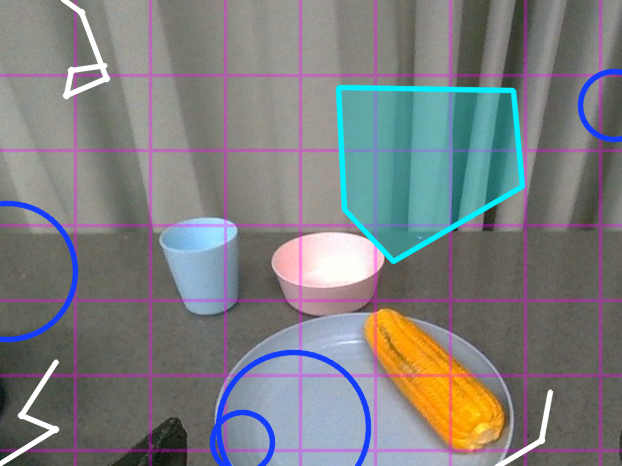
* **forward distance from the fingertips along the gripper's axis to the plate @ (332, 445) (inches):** 9
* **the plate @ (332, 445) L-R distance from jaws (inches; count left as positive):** 1
